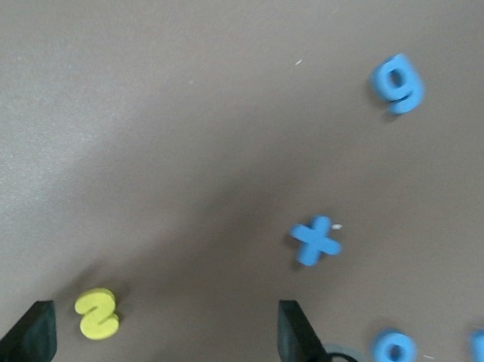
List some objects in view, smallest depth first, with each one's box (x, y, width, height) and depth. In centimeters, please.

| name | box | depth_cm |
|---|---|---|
| blue letter x | [290, 215, 51, 51] | 22.1 |
| blue plastic letter | [372, 53, 53, 62] | 23.3 |

